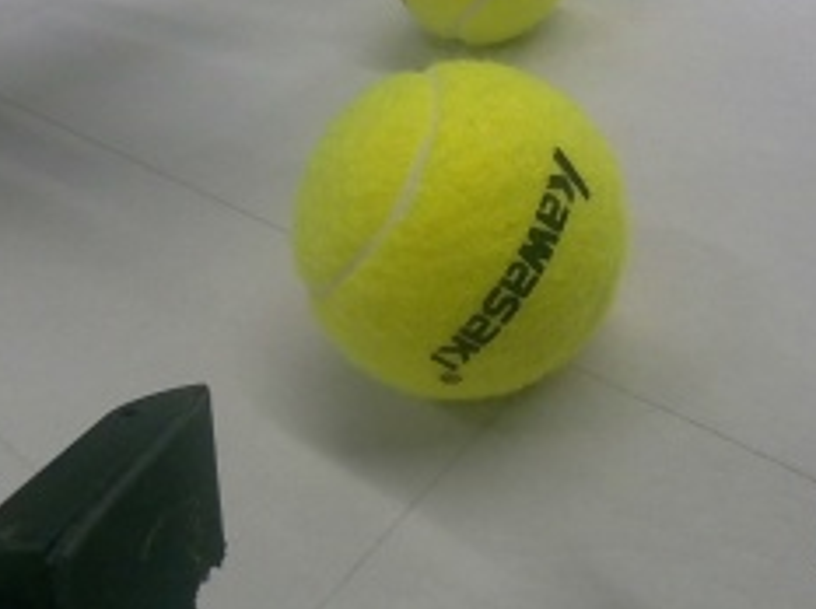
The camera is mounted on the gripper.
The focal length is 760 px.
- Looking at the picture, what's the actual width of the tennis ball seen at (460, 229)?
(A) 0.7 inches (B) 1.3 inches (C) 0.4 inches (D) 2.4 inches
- (D)
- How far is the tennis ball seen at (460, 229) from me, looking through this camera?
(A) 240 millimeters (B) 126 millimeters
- (B)
